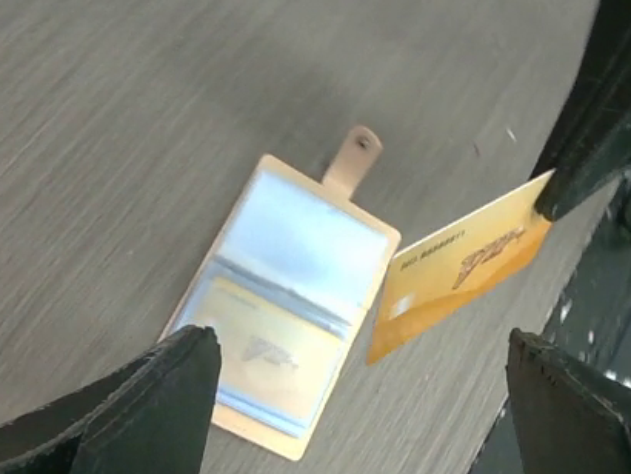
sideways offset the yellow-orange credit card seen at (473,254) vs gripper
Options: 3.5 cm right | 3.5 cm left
3.5 cm right
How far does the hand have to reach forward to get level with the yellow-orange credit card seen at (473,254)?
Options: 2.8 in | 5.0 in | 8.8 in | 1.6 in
1.6 in
